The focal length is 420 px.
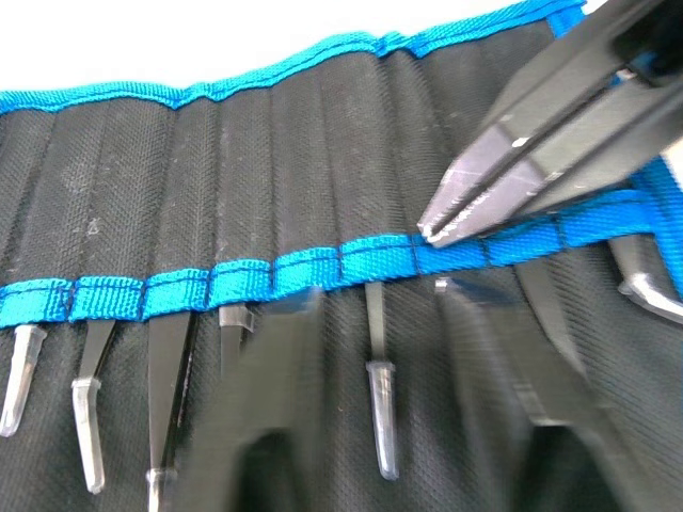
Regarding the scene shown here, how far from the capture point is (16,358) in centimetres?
10.1

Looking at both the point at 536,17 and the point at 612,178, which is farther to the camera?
the point at 536,17

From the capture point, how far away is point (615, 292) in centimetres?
9.9

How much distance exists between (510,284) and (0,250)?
134 millimetres

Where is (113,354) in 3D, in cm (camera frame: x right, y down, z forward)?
(-5.4, 2.3, 9.8)

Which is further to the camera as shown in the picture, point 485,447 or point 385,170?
point 385,170

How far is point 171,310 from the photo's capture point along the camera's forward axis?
0.323 feet

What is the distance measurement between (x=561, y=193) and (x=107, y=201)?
0.383 ft

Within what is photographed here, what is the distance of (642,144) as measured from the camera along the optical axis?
3.29 inches

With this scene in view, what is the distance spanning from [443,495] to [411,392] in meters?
0.021

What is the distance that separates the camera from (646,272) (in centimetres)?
9.7

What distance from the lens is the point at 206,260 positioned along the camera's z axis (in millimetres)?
110

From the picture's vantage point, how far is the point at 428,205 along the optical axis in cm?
11.2

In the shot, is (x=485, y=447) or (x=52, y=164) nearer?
(x=485, y=447)

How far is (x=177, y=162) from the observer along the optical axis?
12.8cm

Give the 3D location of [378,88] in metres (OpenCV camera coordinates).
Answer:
(0.011, -0.051, 0.129)

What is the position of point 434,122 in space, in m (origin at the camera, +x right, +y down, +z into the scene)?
(0.027, -0.039, 0.125)

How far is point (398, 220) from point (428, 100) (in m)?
0.045

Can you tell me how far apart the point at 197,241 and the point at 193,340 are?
0.093ft

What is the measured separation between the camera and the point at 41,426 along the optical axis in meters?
0.094

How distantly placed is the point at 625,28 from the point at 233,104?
109 mm
